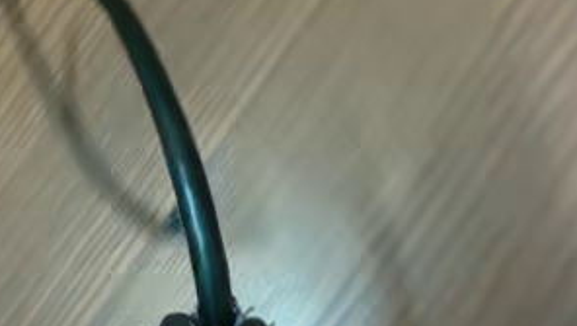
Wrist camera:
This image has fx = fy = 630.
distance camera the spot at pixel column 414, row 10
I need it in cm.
I'd say 31.9 cm.
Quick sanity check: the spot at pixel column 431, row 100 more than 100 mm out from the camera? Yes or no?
yes
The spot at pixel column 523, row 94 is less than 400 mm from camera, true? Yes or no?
yes
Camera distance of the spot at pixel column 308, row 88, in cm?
31.8 cm.
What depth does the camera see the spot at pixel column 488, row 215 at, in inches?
Roughly 11.5 in.
